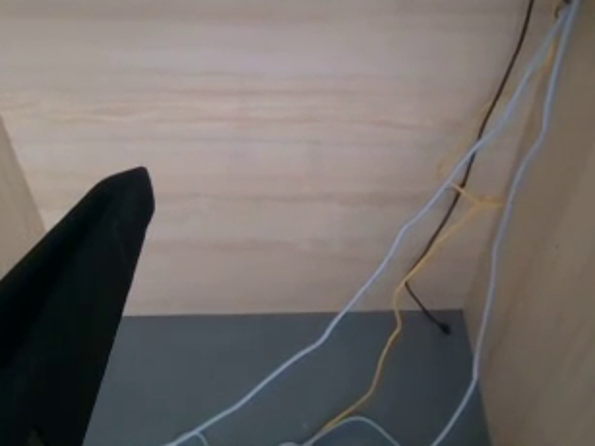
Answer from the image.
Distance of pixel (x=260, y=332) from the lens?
46.4 in
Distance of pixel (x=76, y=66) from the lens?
32.4 in
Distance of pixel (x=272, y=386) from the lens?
44.0 in
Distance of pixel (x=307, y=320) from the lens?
46.8 in
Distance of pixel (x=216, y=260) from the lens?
43.1 in
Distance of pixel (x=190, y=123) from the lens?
35.0 in
